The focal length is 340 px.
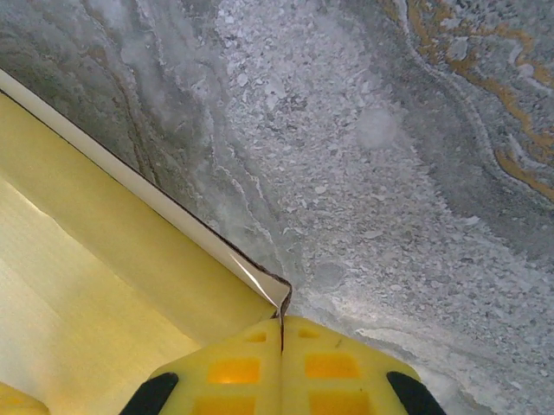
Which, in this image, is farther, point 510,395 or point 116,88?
point 116,88

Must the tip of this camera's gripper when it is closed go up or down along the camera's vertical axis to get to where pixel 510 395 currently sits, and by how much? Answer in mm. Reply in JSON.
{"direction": "down", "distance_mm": 27}

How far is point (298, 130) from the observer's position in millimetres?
113

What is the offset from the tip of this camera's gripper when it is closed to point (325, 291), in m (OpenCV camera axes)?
(0.017, -0.004, 0.033)

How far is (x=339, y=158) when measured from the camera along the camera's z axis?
0.11 metres

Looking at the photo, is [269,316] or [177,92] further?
[177,92]

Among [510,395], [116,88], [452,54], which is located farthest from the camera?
[116,88]

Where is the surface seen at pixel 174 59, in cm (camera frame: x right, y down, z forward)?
(-3.8, -5.4, 12.2)

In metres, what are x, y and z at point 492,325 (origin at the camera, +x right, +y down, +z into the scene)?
(0.068, 0.038, 0.107)

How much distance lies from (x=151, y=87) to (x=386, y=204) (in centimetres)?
9.7

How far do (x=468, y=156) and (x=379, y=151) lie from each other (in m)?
0.03

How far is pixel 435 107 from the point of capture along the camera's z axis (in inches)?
3.74

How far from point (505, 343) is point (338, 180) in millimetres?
75

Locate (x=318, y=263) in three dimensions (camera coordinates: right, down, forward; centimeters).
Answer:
(1.5, 2.0, 12.4)

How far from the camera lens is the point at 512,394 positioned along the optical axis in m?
0.11

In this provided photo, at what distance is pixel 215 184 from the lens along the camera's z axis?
131 millimetres

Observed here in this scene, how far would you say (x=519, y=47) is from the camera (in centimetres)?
8.4

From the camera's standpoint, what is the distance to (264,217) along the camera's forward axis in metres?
0.13

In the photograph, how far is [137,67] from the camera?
130 millimetres

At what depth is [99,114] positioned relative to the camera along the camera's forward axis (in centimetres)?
14.4

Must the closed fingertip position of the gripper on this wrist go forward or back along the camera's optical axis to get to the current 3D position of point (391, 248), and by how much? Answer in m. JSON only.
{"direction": "forward", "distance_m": 0.019}

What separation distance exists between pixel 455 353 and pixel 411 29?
0.10 meters

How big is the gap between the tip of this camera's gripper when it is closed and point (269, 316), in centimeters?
0.9

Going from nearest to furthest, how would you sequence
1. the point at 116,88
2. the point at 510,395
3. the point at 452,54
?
1. the point at 452,54
2. the point at 510,395
3. the point at 116,88

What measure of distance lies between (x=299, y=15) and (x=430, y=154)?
0.06 m

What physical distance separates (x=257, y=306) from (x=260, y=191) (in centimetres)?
4.2

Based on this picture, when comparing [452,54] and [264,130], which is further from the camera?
[264,130]
